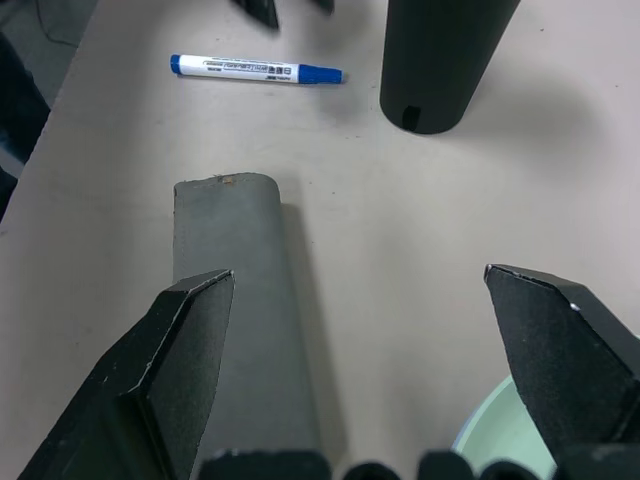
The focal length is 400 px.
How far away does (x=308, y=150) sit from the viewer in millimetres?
211

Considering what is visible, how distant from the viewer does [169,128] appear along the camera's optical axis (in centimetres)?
21.5

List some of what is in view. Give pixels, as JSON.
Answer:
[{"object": "case", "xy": [245, 320]}]

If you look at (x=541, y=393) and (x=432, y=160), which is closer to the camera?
(x=541, y=393)

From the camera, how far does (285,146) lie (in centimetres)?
21.1

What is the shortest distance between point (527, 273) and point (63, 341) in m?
0.17

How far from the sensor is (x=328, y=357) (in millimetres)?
159

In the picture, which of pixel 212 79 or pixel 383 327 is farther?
pixel 212 79

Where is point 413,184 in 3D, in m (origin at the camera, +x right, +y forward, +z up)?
(0.051, 0.203, 0.029)

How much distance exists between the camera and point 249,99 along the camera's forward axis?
227 mm

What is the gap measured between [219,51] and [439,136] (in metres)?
0.15

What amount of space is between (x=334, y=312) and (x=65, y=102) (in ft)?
0.64

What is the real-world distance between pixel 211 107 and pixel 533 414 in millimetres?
209

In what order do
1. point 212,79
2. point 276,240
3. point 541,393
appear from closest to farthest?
point 541,393, point 276,240, point 212,79

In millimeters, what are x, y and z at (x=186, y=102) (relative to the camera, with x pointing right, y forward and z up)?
(-74, 225, 79)

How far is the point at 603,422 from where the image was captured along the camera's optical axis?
0.201 feet

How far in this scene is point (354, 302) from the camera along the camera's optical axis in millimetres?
172

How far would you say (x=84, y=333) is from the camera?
15.7cm
